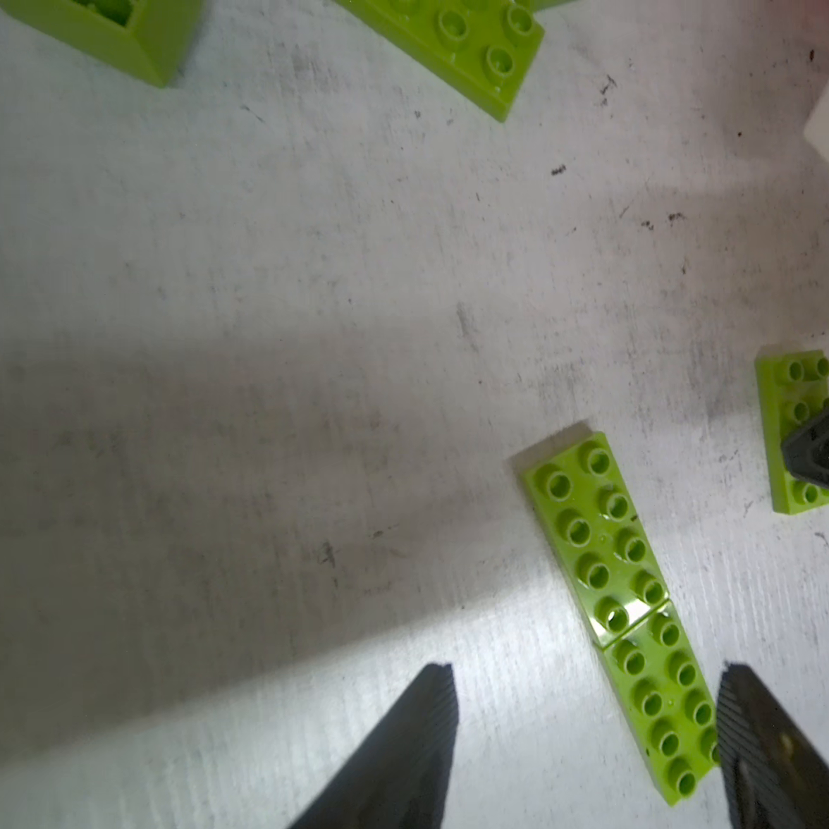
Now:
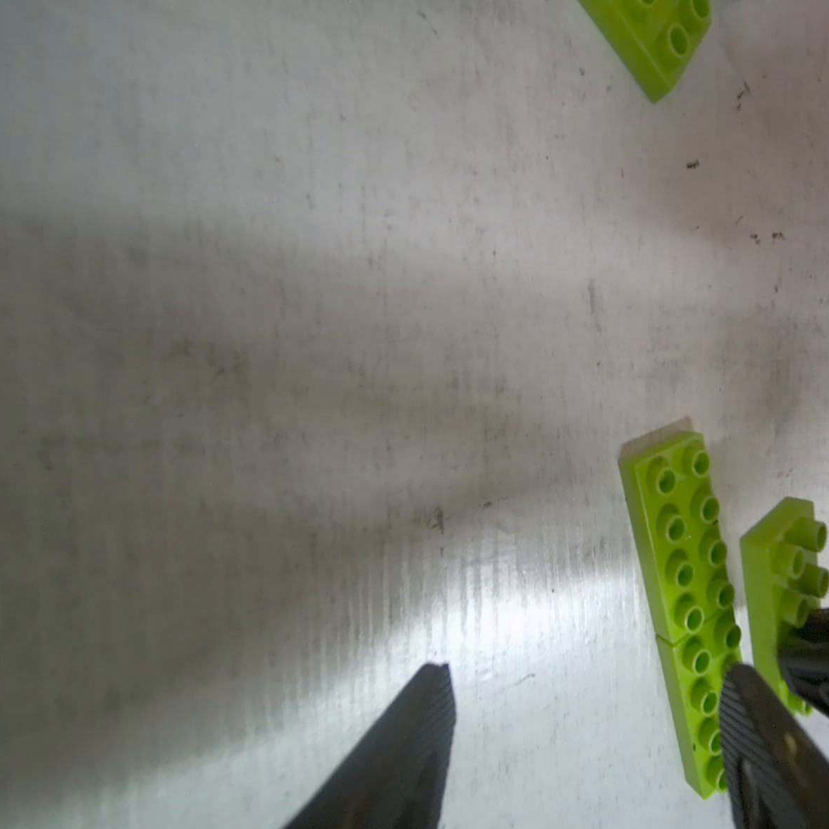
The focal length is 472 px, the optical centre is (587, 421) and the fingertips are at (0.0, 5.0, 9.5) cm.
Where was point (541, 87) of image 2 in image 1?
[375, 139]
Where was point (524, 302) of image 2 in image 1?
[387, 339]
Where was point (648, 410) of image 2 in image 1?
[545, 417]
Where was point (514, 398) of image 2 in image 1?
[391, 430]
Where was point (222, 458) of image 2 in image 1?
[112, 526]
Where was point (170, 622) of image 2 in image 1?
[84, 672]
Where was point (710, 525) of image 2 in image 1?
[624, 523]
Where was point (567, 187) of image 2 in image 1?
[418, 224]
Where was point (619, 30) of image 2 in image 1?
[444, 67]
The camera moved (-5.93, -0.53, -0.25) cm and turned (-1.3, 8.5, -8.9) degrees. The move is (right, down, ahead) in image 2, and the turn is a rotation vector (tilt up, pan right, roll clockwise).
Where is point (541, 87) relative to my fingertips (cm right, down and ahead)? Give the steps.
Match in image 1: (375, 139)
Lens distortion: small
Corrected for the turn = (375, 139) rotated by (1.3, -8.5, 8.9) degrees = (334, 64)
Parallax in x = 334 - 541 = -207 px
Pixels from centre = 334 - 587 = -253 px
Depth = (focal length × move right - pixels from centre × move ahead) / parallax = (472 × (-5.93) - (-253) × (-0.25)) / (-207) = (-2798.96 - 63.25) / (-207) = -2862.21 / (-207) = 13.8 cm
Right of the camera ≈ -1.4 cm
Down from the camera ≈ -9.2 cm
Offset = (right, down, depth) - fingertips = (-1.4, -9.2, 13.8) - (0.0, 5.0, 9.5) = (-1.4, -14.2, 4.3) cm
Between the fingers? no
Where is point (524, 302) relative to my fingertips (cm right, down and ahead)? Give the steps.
Match in image 1: (387, 339)
Lens distortion: small
Corrected for the turn = (387, 339) rotated by (1.3, -8.5, 8.9) degrees = (315, 283)
Parallax in x = 315 - 524 = -209 px
Pixels from centre = 315 - 587 = -272 px
Depth = (focal length × move right - pixels from centre × move ahead) / parallax = (472 × (-5.93) - (-272) × (-0.25)) / (-209) = (-2798.96 - 68) / (-209) = -2866.96 / (-209) = 13.7 cm
Right of the camera ≈ -1.8 cm
Down from the camera ≈ -3.2 cm
Offset = (right, down, depth) - fingertips = (-1.8, -3.2, 13.7) - (0.0, 5.0, 9.5) = (-1.8, -8.2, 4.2) cm
Between the fingers? no
